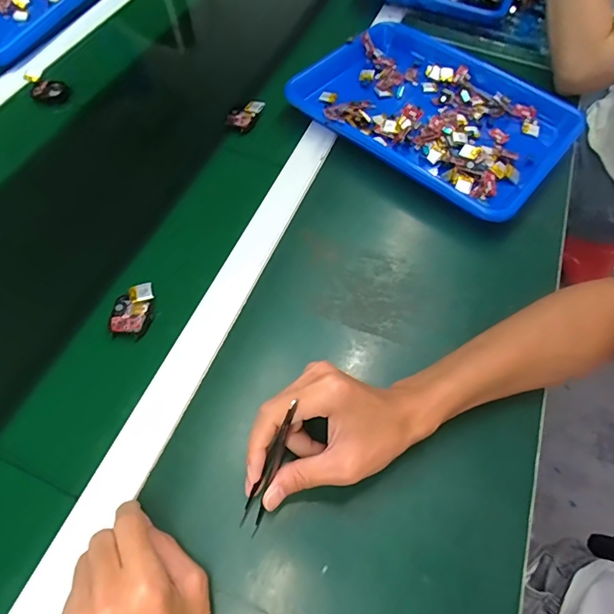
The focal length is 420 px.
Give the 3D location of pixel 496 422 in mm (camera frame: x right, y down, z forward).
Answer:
(162, 99, 359)

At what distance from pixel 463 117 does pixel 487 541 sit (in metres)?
0.495

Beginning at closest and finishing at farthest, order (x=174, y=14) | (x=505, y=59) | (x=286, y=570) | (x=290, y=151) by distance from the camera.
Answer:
(x=286, y=570)
(x=290, y=151)
(x=505, y=59)
(x=174, y=14)

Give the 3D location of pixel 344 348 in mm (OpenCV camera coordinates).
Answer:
(36, 40, 407)

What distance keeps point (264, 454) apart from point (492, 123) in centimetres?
52.5

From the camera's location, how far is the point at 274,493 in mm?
293

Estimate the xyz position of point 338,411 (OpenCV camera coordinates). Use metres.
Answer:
(0.021, 0.071, 0.289)

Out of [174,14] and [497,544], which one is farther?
[174,14]

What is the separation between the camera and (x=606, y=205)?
736 millimetres

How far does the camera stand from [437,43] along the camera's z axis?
0.624 metres

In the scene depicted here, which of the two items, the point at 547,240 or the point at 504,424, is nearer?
the point at 504,424

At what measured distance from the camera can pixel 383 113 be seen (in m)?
0.561

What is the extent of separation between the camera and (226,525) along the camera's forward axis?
326mm

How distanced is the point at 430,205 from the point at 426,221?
0.019 m

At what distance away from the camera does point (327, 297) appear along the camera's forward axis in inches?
17.00

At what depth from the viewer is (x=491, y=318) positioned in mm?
431

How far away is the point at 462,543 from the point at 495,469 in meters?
0.065

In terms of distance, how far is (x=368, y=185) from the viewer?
1.739ft

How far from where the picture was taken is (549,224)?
0.477 meters

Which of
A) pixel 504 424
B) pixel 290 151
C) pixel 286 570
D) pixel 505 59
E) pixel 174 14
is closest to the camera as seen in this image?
pixel 286 570

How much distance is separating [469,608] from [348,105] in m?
0.547

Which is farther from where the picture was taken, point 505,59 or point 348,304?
point 505,59

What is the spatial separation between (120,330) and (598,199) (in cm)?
78.9
